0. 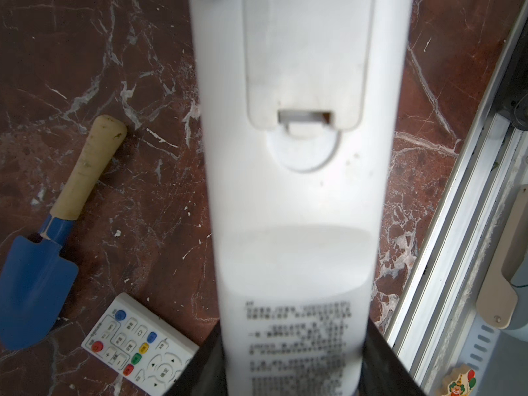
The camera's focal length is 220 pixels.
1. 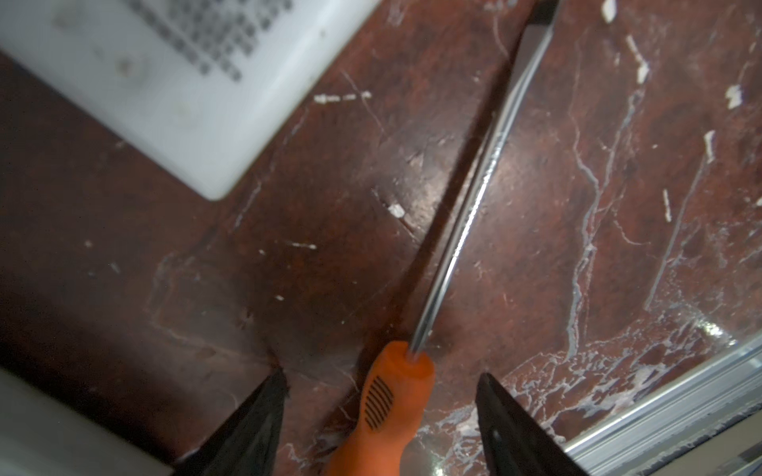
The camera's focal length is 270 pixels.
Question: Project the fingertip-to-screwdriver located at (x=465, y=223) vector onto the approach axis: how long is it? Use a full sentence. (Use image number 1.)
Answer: The gripper's remaining advance to be level with the screwdriver located at (x=465, y=223) is 1.0 cm.

